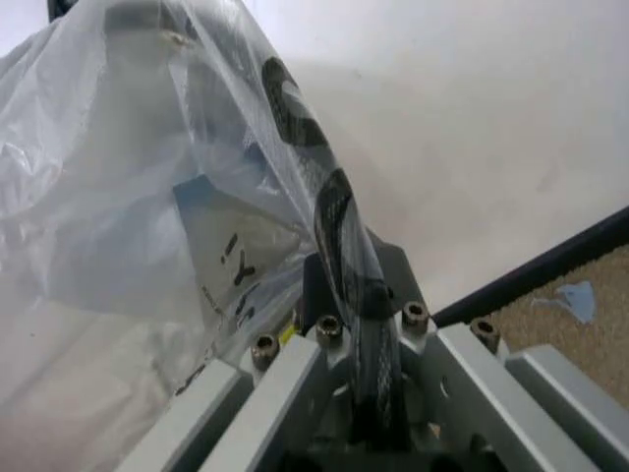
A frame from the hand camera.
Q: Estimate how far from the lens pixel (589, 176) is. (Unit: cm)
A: around 41.3 centimetres
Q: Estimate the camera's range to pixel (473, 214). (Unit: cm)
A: around 43.2 centimetres
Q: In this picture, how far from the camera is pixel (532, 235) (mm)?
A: around 443 millimetres
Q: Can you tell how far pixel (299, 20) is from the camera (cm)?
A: around 31.8 centimetres
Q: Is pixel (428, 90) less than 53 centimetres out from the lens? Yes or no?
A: yes
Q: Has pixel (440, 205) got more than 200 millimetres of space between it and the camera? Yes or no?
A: yes
